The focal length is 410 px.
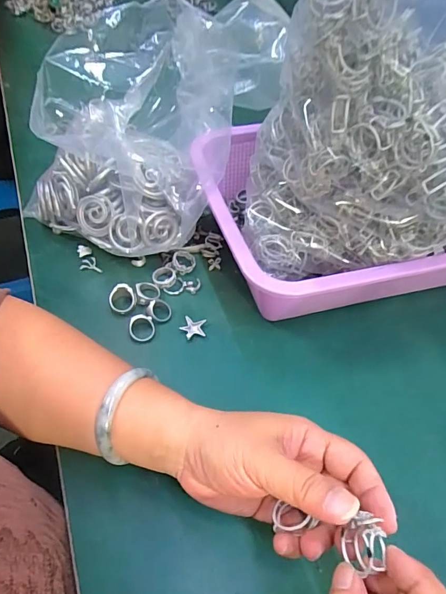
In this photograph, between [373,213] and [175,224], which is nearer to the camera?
[373,213]

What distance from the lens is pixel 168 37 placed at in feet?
1.213

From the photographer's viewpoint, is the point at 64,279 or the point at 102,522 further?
the point at 64,279

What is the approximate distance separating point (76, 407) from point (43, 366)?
0.117 feet

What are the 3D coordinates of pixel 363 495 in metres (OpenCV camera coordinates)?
(0.078, 0.111, 0.216)

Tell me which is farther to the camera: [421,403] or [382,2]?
[421,403]

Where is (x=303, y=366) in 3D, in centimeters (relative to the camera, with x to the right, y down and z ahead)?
(7.1, 6.4, 35.9)

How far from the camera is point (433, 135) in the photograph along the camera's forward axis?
257 millimetres

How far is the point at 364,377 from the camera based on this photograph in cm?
36.1

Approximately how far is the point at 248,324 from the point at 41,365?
0.630 ft

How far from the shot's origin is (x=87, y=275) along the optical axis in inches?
15.92

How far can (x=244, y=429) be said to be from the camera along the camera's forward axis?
22.6 cm

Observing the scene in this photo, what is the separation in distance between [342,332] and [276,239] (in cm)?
11.0

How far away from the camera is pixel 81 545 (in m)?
0.249

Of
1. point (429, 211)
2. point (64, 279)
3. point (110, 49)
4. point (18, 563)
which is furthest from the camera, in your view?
point (64, 279)

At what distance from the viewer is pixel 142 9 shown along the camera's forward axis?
0.335 metres

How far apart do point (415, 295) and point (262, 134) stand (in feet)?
0.710

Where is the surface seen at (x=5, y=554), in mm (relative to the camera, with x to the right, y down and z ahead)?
(-105, 123, 173)

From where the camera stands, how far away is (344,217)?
1.085ft

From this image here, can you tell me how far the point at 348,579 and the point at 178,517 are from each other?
126 millimetres

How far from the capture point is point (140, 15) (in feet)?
1.114

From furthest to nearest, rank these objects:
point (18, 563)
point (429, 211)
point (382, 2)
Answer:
point (429, 211) > point (382, 2) > point (18, 563)

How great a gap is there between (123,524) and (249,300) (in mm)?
231
